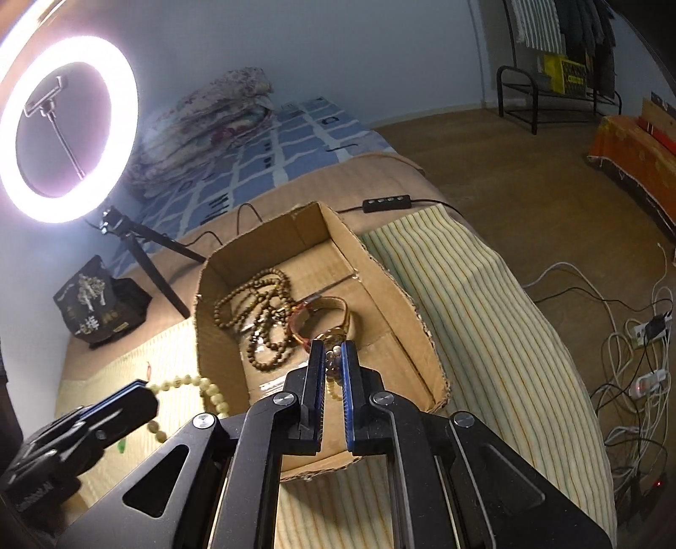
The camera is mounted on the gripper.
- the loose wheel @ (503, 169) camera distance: Not in view.
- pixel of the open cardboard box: (393, 292)
